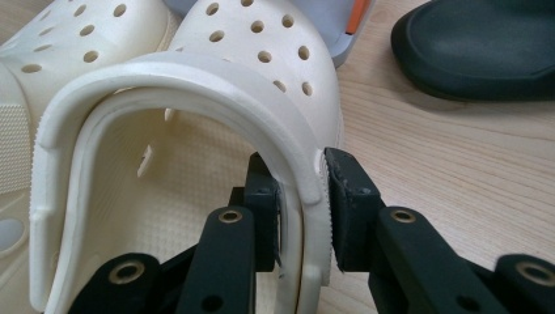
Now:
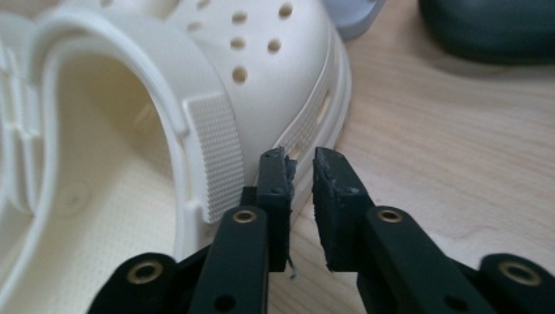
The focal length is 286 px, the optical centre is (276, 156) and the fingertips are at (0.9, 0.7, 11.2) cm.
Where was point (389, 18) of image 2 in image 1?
[363, 51]
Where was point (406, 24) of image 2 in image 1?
[379, 58]
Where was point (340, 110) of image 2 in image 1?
[338, 143]
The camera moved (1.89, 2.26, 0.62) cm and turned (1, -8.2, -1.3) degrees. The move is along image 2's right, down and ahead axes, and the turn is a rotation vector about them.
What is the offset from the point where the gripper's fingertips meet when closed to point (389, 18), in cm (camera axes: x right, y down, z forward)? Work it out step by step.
Match in image 1: (363, 51)
Lens distortion: small
Corrected for the turn = (363, 51) rotated by (-1, 8.2, 1.3) degrees = (412, 53)
Disparity in y = 53 − 18 = 35 px
Pixels from centre = 53 − 156 = -103 px
Depth = (focal length × move down − pixels from centre × move ahead) ÷ disparity = (286 × 2.26 − (-103) × 0.62) ÷ 35 = (646.36 − (-63.86)) ÷ 35 = 710.22 ÷ 35 = 20.3 cm
Right of the camera = (x − centre x) × depth ÷ focal length = (389 − 276) × 20.3 ÷ 286 = 8.0 cm
Down from the camera = (y − centre y) × depth ÷ focal length = (18 − 156) × 20.3 ÷ 286 = -9.8 cm
From the fingertips = (right, down, depth) − fingertips = (8.0, -9.8, 20.3) − (0.9, 0.7, 11.2) = (7.1, -10.5, 9.1) cm
Between the fingers? no
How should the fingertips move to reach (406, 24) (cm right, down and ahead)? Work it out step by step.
Match in image 1: (379, 58)
Lens distortion: small
Corrected for the turn = (379, 58) rotated by (-1, 8.2, 1.3) degrees = (430, 60)
Disparity in y = 60 − 24 = 36 px
Pixels from centre = 60 − 156 = -96 px
Depth = (focal length × move down − pixels from centre × move ahead) ÷ disparity = (286 × 2.26 − (-96) × 0.62) ÷ 36 = (646.36 − (-59.52)) ÷ 36 = 705.88 ÷ 36 = 19.6 cm
Right of the camera ≈ 9.0 cm
Down from the camera ≈ -9.2 cm
From the fingertips = (right, down, depth) − fingertips = (9.0, -9.2, 19.6) − (0.9, 0.7, 11.2) = (8.1, -9.9, 8.4) cm
Between the fingers? no
